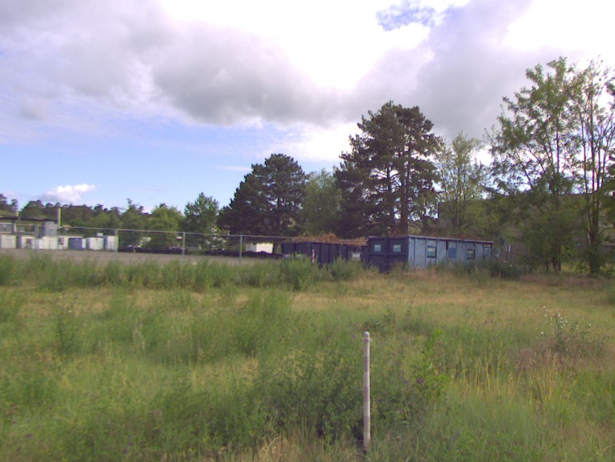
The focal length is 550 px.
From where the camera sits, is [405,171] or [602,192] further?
[405,171]

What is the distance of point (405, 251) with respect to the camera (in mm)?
23202

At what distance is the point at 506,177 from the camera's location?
28.4 metres

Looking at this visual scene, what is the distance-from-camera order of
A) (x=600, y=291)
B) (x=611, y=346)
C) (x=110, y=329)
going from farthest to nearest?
(x=600, y=291), (x=110, y=329), (x=611, y=346)

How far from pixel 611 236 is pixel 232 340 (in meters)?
25.3

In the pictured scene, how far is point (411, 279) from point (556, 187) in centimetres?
797

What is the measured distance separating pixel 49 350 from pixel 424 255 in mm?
19077

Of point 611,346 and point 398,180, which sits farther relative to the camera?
point 398,180

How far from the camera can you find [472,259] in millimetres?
23690

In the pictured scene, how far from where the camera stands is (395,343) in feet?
26.7

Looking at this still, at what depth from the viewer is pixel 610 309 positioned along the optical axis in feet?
44.9

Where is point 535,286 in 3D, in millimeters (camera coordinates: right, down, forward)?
(8515, 1972, 19988)

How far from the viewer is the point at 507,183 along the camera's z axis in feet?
88.9

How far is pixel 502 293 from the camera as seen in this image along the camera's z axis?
57.8ft

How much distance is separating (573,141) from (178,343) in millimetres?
25962

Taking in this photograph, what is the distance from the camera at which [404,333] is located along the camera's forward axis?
8.83m

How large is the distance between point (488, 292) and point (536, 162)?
1220 centimetres

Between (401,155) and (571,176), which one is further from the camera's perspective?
(401,155)

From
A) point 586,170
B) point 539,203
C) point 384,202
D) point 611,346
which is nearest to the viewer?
point 611,346

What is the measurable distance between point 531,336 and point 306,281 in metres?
9.04

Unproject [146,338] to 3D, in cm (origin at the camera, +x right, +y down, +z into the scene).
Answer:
(-203, 132, 716)

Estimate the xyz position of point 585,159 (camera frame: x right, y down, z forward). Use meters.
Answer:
(11.40, -2.81, 22.03)

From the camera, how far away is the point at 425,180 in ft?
230
